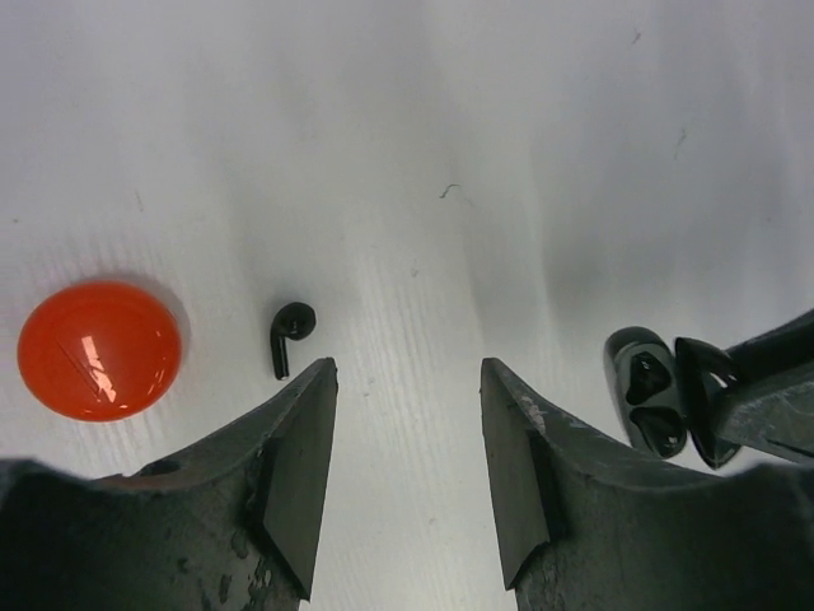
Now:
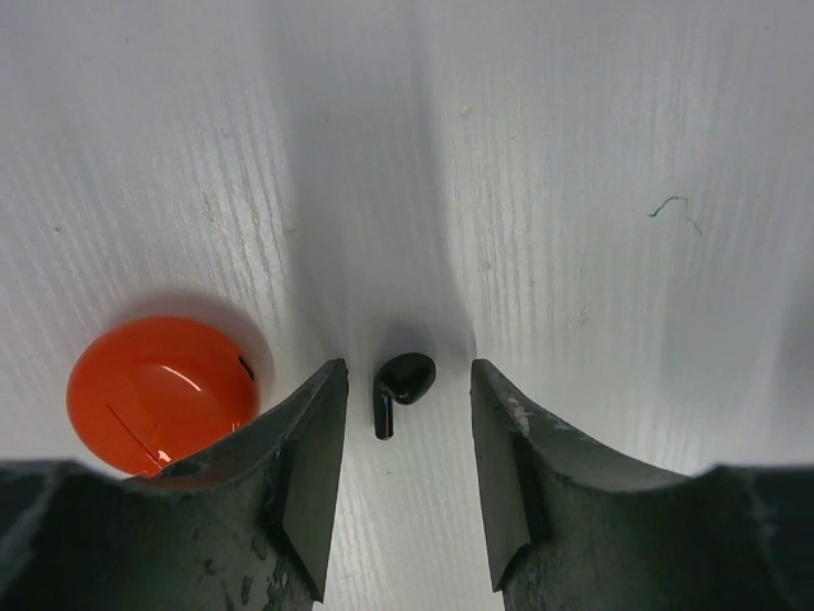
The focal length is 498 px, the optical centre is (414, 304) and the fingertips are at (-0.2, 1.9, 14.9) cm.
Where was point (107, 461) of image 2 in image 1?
[51, 402]
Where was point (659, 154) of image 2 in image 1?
[436, 158]
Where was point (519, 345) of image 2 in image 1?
[373, 293]
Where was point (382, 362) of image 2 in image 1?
[275, 311]
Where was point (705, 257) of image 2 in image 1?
[481, 223]
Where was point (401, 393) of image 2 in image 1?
[291, 331]
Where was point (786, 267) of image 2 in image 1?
[533, 227]
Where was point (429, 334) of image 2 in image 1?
[307, 287]
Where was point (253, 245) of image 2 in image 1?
[172, 227]
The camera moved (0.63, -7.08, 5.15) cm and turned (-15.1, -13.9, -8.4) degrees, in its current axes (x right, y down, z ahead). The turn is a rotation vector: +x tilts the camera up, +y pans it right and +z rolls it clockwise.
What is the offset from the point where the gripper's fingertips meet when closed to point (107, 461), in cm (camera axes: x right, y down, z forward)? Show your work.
Match in image 1: (51, 402)
Lens distortion: small
Corrected for the turn = (51, 402) rotated by (15.1, 13.9, 8.4) degrees = (212, 227)
Disparity in y = 227 - 461 = -234 px
Pixels from centre = 227 - 304 = -77 px
Depth = (focal length * move down - pixels from centre * move ahead) / disparity = (498 * (-7.08) - (-77) * 5.15) / (-234) = (-3525.84 - (-396.55)) / (-234) = -3129.29 / (-234) = 13.4 cm
Right of the camera: about -8.4 cm
Down from the camera: about 4.3 cm
Offset = (right, down, depth) - fingertips = (-8.4, 4.3, 13.4) - (-0.2, 1.9, 14.9) = (-8.2, 2.4, -1.5) cm
Would closing now pinch that exact spot? no
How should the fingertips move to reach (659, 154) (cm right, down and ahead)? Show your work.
Match in image 1: (436, 158)
Lens distortion: small
Corrected for the turn = (436, 158) rotated by (15.1, 13.9, 8.4) degrees = (609, 3)
Disparity in y = 3 - 154 = -151 px
Pixels from centre = 3 - 304 = -301 px
Depth = (focal length * move down - pixels from centre * move ahead) / disparity = (498 * (-7.08) - (-301) * 5.15) / (-151) = (-3525.84 - (-1550.15)) / (-151) = -1975.69 / (-151) = 13.1 cm
Right of the camera = (x - centre x) * depth / focal length = (659 - 414) * 13.1 / 498 = 6.4 cm
Down from the camera = (y - centre y) * depth / focal length = (154 - 304) * 13.1 / 498 = -3.9 cm
Offset = (right, down, depth) - fingertips = (6.4, -3.9, 13.1) - (-0.2, 1.9, 14.9) = (6.6, -5.8, -1.8) cm
Would closing now pinch that exact spot? no
